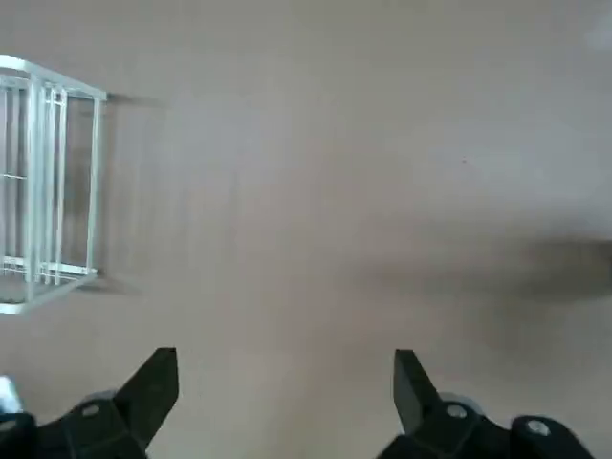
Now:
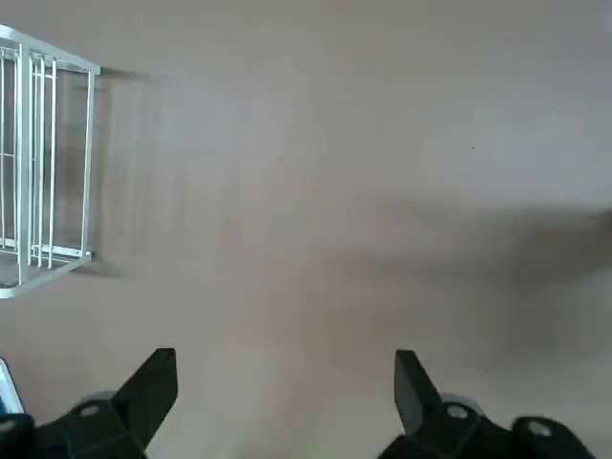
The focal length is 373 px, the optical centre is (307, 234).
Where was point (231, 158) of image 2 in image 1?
[231, 176]
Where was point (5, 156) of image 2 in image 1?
[17, 179]
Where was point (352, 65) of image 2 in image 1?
[344, 86]
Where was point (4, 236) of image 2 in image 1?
[14, 255]
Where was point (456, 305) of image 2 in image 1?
[454, 316]
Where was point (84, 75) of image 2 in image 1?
[91, 101]
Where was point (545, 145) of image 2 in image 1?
[534, 158]
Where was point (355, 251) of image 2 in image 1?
[352, 263]
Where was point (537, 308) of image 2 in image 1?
[534, 317]
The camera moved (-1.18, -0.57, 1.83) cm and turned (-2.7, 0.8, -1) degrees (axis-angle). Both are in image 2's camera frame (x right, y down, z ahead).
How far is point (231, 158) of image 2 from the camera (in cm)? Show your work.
In image 1: (231, 176)
Lens distortion: small
Corrected for the turn = (231, 176) rotated by (2.7, -0.8, 1) degrees = (226, 156)
Parallax in x = 226 − 231 = -5 px, too small to triangulate
Depth ≈ 59.3 cm
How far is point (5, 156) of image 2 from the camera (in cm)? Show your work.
In image 1: (17, 179)
Lens distortion: small
Corrected for the turn = (17, 179) rotated by (2.7, -0.8, 1) degrees = (7, 155)
Parallax in x = 7 − 5 = 2 px, too small to triangulate
Depth ≈ 59.4 cm
